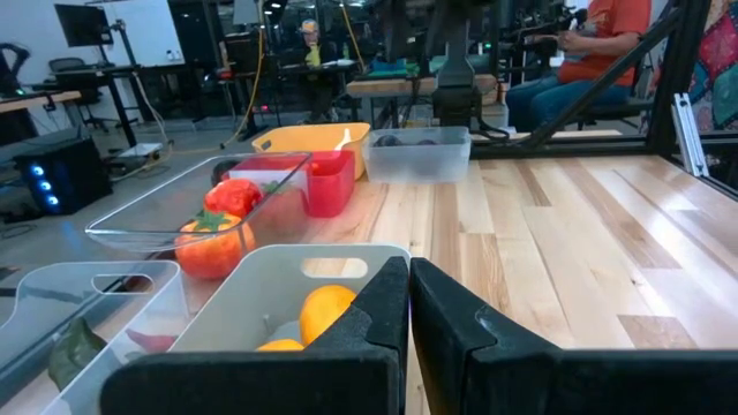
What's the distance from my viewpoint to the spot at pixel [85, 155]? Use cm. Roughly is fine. 303 centimetres
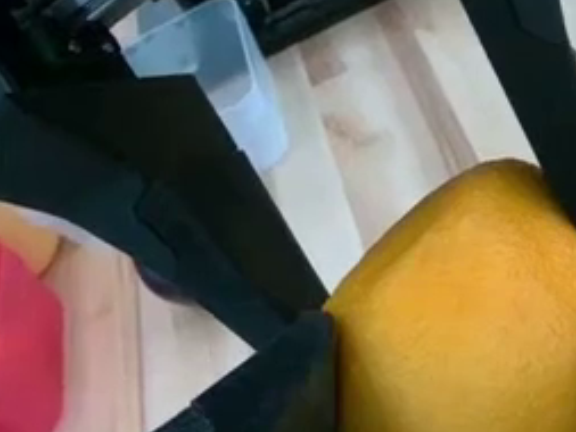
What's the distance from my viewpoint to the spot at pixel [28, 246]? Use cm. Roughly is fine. 54 centimetres
